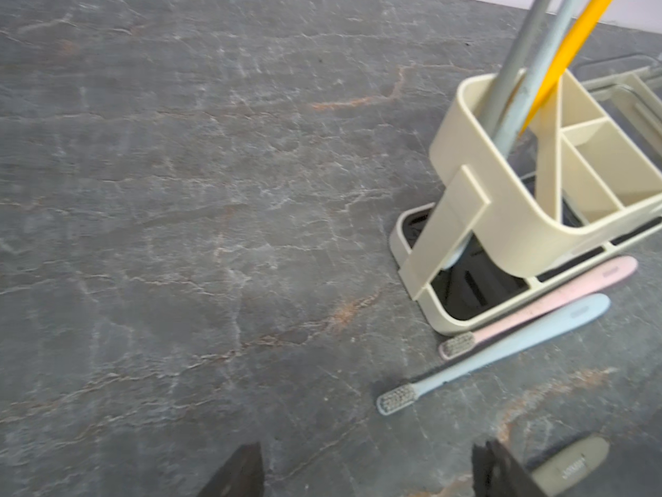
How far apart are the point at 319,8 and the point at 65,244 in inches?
11.68

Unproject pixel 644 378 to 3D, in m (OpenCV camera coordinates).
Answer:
(0.212, 0.082, 0.218)

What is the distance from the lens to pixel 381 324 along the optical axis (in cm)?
21.6

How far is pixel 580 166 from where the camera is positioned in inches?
5.53

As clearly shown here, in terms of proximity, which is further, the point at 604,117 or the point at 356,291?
the point at 356,291

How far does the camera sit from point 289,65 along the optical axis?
31.6cm

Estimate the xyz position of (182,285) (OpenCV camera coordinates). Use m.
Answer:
(-0.085, 0.021, 0.214)

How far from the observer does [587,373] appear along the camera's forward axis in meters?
0.215

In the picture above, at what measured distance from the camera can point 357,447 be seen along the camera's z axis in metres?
0.183

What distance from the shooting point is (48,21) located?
11.84 inches

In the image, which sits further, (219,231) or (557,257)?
(219,231)

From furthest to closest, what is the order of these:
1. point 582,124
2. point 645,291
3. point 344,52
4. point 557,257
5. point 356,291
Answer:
1. point 344,52
2. point 645,291
3. point 356,291
4. point 582,124
5. point 557,257

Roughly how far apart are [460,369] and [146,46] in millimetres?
327

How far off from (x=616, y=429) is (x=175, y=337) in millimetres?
267

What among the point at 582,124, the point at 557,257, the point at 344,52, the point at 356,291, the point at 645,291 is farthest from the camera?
the point at 344,52

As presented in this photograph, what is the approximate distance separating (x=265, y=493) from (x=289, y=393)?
0.144 ft

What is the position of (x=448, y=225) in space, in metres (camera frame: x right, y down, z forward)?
(0.058, -0.011, 0.170)

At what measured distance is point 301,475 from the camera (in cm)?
17.5

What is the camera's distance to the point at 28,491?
16.3cm

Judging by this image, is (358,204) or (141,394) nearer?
(141,394)

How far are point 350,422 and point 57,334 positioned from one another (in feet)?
0.517

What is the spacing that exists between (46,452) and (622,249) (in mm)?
377

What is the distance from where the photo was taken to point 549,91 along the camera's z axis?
0.165 metres
